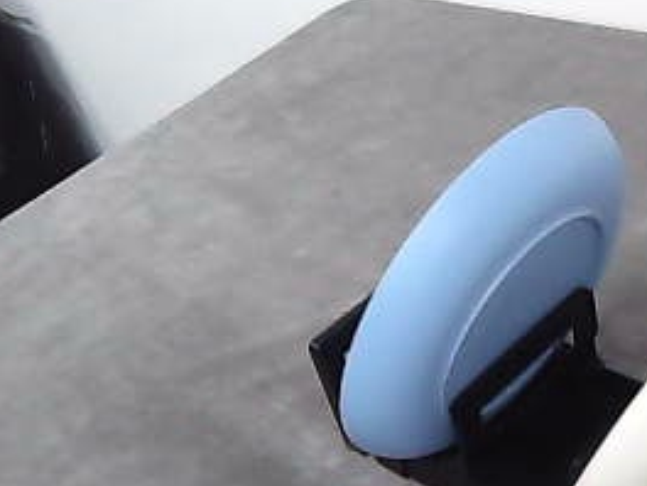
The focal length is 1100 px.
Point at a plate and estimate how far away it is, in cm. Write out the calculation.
Location: (520, 234)
Edges: (347, 430), (611, 134)
Span in pixels = sqrt((611 - 347)**2 + (430 - 134)**2) = 397 px
Real span ~ 18.6 cm
Distance = focal length * real span / span in pixels = 1100 * 18.6 / 397 = 51.5 cm
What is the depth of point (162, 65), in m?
1.568
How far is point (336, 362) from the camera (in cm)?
59.6
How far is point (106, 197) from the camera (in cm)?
94.7
